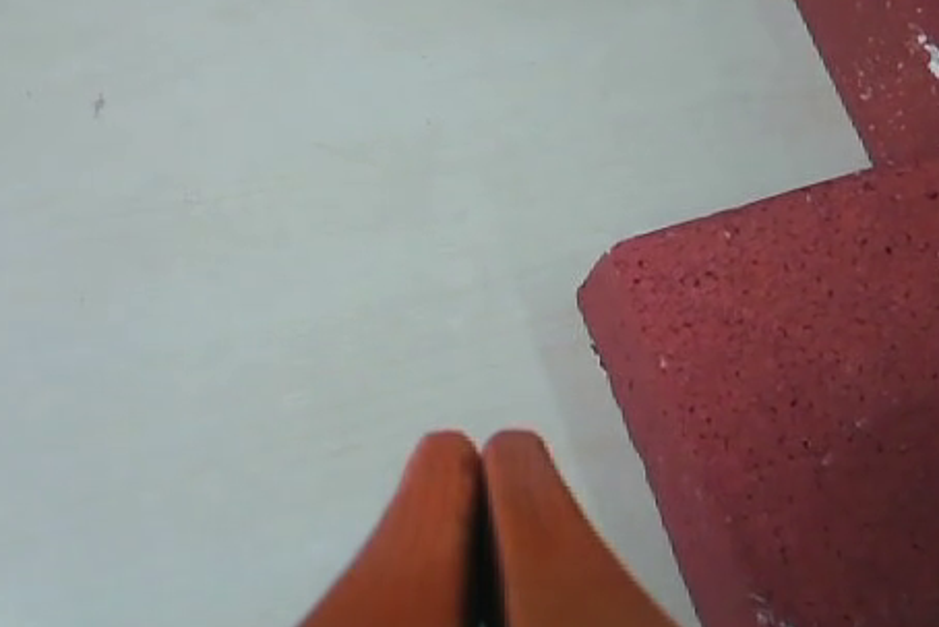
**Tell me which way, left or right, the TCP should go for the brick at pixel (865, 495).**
Right

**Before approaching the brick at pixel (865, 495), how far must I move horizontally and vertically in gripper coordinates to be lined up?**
Right 99 millimetres, down 80 millimetres

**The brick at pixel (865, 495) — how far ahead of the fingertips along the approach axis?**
Around 121 millimetres

